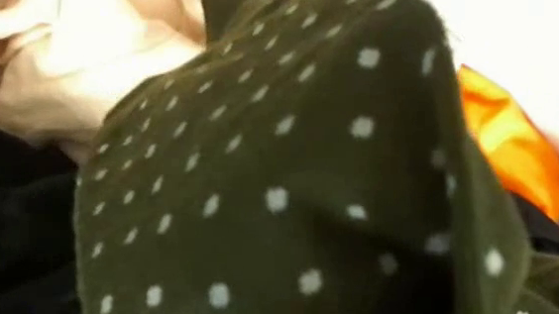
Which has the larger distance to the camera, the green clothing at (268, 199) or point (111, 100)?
point (111, 100)

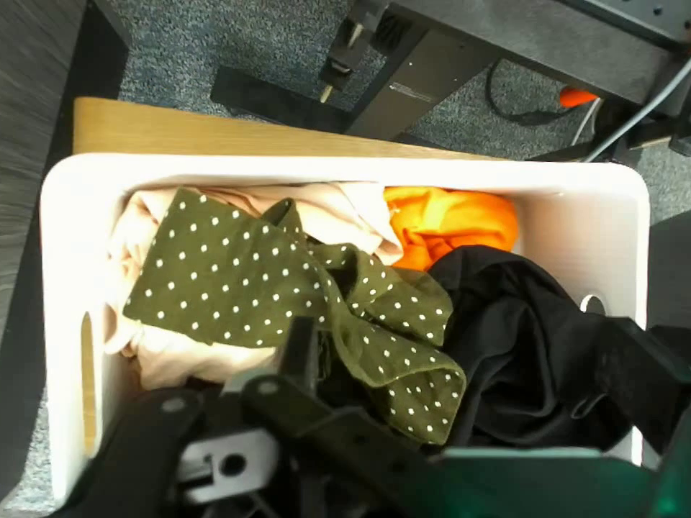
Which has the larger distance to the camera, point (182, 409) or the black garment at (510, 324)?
black garment at (510, 324)

